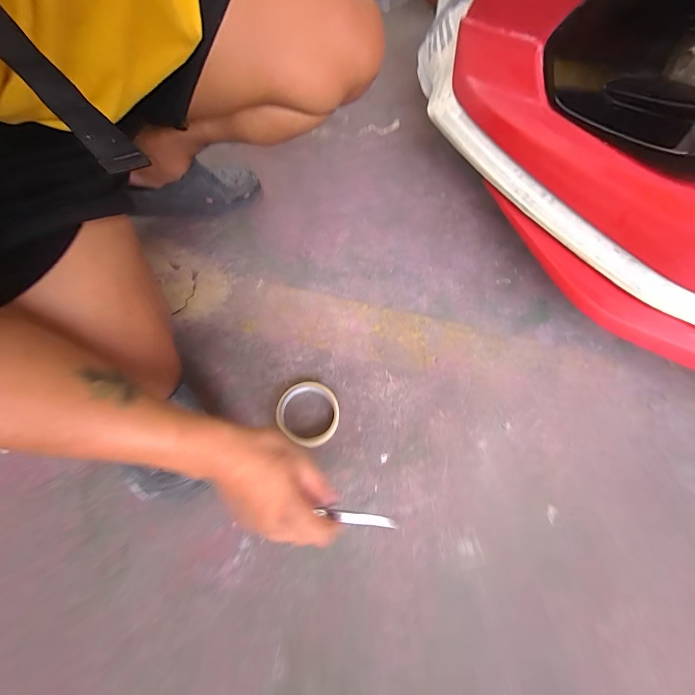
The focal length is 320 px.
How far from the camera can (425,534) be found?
0.413m

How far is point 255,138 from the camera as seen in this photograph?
0.510 m

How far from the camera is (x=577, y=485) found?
0.440 m

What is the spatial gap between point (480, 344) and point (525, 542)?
28.6 cm

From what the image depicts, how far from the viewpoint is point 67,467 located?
443mm

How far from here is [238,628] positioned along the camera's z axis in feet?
1.208

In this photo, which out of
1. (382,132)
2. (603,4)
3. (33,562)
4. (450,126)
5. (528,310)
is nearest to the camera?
(603,4)

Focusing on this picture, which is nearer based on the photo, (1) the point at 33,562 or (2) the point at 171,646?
(2) the point at 171,646

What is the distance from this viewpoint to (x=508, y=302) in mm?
585

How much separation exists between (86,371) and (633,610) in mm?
638

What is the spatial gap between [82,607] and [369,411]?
16.16 inches

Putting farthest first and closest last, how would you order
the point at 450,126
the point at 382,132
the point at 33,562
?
the point at 382,132 > the point at 450,126 > the point at 33,562

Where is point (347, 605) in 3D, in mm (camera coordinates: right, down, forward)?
(0, 297, 369)

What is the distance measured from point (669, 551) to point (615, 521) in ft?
0.209

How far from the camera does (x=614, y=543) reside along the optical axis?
40.9 cm

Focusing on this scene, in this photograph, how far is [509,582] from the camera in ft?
1.274

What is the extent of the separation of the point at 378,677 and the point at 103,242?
21.63 inches

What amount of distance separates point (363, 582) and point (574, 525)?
28.4 cm

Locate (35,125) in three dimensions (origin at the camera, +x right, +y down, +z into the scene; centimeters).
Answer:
(-37.4, -26.6, 38.5)

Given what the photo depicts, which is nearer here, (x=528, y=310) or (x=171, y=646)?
(x=171, y=646)

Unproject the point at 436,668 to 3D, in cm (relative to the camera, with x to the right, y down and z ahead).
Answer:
(9.8, 35.1, 35.1)

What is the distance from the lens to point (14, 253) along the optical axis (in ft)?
1.131

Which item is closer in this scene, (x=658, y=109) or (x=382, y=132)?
(x=658, y=109)
